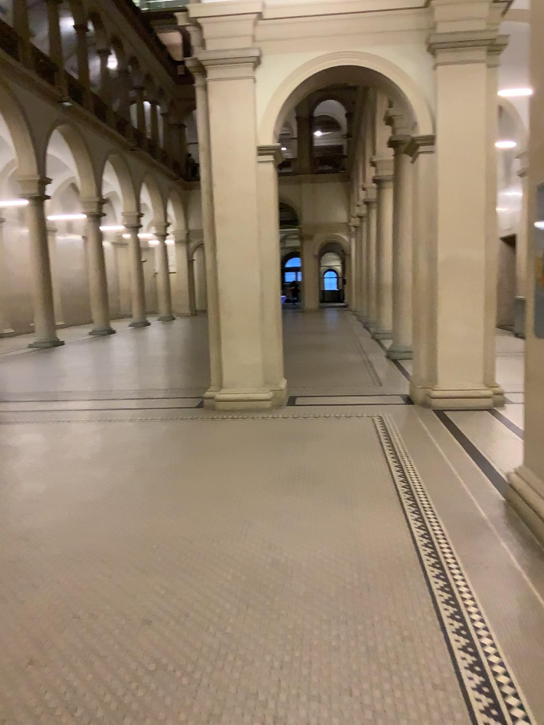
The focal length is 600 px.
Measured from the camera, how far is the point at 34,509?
422 centimetres

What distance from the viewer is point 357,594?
297 cm

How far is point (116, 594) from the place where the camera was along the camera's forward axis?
3.04m

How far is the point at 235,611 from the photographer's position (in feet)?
9.34

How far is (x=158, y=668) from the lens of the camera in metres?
2.45

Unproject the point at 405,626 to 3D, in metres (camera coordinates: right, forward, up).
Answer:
(0.60, 2.70, -1.22)

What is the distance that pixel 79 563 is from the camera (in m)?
3.39

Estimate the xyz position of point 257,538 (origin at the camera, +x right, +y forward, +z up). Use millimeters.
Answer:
(-79, 3656, -1115)

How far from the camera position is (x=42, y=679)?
2385mm

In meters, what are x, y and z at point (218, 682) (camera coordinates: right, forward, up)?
(-0.21, 2.36, -1.28)

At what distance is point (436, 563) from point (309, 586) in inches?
29.0

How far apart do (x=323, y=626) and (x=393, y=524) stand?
1.22 meters

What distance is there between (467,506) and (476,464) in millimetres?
853

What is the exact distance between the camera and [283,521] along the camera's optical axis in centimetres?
390

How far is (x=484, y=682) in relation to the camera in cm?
230
